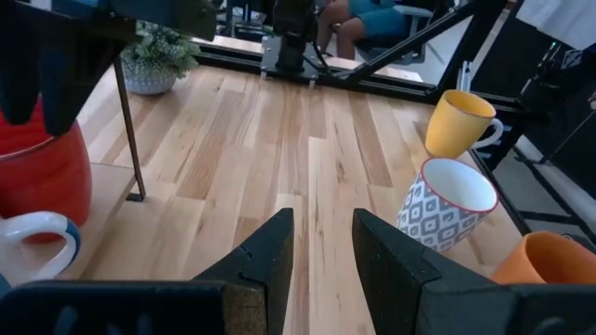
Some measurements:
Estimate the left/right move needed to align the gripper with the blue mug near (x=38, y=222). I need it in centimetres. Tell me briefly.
Looks like 17.1 cm to the left.
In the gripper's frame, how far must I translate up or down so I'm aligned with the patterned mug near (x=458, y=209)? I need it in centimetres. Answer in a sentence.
It's 8.4 cm down.
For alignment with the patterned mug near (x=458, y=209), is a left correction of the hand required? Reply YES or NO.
NO
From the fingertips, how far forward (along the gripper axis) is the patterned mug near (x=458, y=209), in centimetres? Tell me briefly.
Estimated 17.1 cm.
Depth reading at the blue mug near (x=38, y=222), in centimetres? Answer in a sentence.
Its depth is about 18.3 cm.
